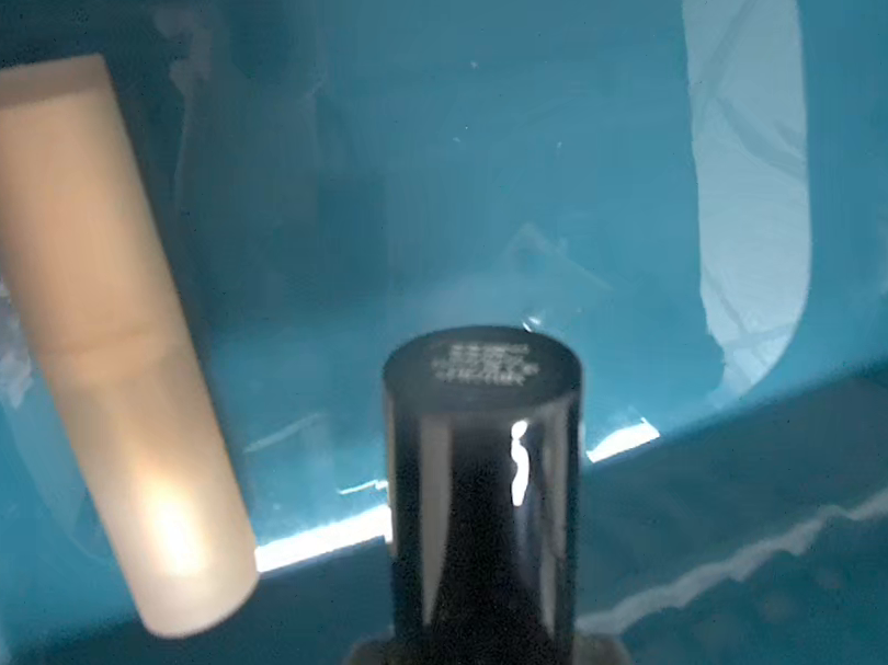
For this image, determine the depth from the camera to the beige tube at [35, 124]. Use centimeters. 9.4 centimeters from the camera.
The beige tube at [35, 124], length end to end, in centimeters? It measures roughly 8.4 centimeters.
